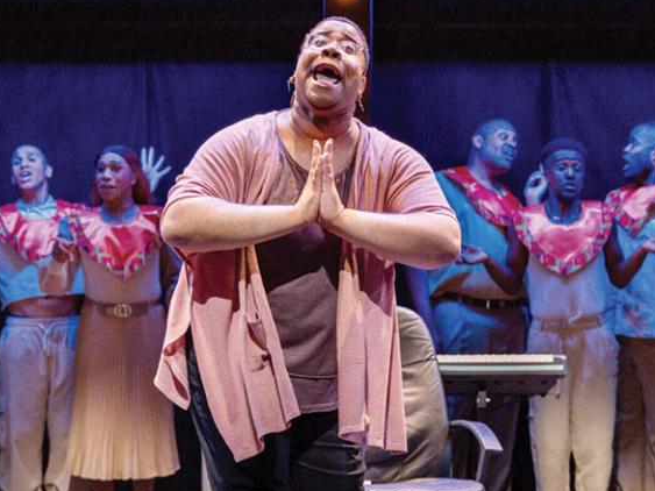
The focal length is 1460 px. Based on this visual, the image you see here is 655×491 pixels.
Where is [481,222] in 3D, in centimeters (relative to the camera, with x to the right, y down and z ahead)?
(67, -10, 633)

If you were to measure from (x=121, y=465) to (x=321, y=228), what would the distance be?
282 cm

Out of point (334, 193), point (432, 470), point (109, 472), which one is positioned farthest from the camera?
point (109, 472)

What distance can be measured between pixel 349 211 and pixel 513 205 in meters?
3.13

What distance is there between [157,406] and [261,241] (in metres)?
2.97

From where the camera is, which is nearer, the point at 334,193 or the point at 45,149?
the point at 334,193

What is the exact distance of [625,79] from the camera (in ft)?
21.6

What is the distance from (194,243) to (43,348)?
2.98 meters

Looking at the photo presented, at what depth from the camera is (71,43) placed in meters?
6.64

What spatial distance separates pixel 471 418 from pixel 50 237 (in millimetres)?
1937

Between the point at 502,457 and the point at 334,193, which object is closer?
the point at 334,193

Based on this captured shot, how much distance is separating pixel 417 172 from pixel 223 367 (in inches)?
27.3

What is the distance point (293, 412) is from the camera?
3.37 m

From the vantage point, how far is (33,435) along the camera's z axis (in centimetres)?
613

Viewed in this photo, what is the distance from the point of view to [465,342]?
20.5ft

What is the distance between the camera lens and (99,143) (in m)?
6.53

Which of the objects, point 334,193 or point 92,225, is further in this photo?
point 92,225

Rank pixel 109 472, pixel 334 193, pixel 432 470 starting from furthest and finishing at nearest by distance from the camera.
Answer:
pixel 109 472 → pixel 432 470 → pixel 334 193

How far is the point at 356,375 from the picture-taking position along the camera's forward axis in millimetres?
3420

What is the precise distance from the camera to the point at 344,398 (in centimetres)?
341

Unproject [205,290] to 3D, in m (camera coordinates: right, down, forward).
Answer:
(-0.29, 0.11, 3.45)

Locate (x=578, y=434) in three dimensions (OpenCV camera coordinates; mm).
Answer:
(1060, 797, 6118)

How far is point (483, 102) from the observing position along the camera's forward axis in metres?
6.63
